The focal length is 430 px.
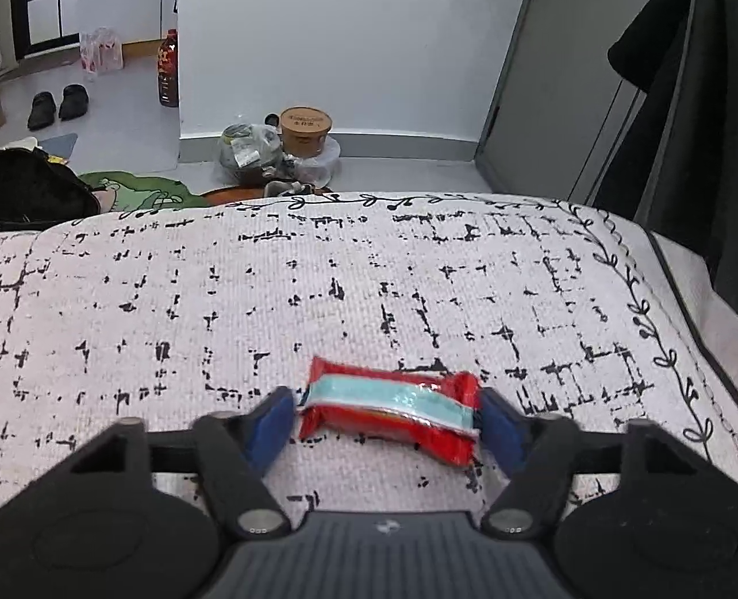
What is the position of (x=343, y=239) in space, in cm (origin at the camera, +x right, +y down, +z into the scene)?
(-1.4, -3.2, 22.9)

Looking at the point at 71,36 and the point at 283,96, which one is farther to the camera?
the point at 71,36

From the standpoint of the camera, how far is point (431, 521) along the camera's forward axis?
60 mm

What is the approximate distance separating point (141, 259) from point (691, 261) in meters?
0.346

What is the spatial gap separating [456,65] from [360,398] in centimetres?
120.0

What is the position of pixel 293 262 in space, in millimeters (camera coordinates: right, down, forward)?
(-37, -18, 208)

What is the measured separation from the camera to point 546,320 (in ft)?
0.668

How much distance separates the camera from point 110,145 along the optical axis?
3.723 feet

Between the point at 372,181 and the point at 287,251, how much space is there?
100.5cm

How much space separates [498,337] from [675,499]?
14.3cm

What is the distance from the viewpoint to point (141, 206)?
0.946 m

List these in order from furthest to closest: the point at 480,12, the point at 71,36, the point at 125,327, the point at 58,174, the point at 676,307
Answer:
the point at 71,36
the point at 480,12
the point at 58,174
the point at 676,307
the point at 125,327

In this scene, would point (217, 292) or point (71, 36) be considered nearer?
point (217, 292)

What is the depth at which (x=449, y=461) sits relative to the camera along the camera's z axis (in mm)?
149

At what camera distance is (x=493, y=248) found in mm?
232

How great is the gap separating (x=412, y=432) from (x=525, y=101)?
1164 mm

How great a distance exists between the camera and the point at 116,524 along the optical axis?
5.2cm

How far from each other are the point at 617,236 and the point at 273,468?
25.9 cm

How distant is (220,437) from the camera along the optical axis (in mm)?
88

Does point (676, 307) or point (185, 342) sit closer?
point (185, 342)

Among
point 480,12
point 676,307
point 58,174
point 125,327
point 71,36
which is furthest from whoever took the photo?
point 71,36

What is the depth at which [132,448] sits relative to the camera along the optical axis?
77 millimetres

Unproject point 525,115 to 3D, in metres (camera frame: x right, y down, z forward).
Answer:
(0.430, -0.510, 1.053)
